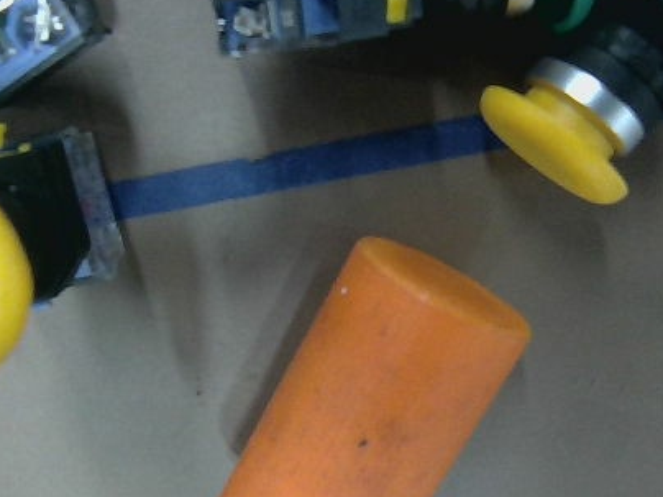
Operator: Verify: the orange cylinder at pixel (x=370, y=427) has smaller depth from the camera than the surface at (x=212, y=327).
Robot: Yep
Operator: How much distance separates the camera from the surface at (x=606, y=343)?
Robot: 20.9 cm
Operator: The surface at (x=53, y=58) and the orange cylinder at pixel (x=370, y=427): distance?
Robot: 10.3 cm
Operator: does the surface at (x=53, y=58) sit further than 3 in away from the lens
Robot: Yep
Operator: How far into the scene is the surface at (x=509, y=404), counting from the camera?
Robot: 21.2 cm
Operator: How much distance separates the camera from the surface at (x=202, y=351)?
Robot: 20.4 cm
